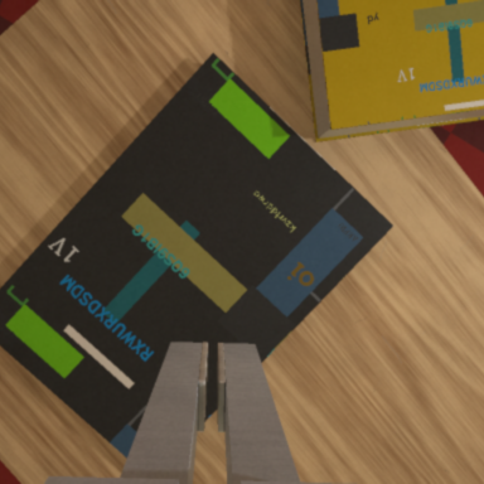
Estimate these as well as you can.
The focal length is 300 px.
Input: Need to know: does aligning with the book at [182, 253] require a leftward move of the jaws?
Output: Yep.
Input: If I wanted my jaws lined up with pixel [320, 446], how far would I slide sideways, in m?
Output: Right: 0.073 m.
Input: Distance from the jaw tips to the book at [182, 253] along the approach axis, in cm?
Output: About 5.9 cm.
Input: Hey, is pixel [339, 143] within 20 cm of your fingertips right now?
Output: Yep.
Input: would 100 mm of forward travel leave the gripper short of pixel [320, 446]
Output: Nope.
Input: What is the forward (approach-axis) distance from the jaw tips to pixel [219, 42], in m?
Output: About 0.070 m.
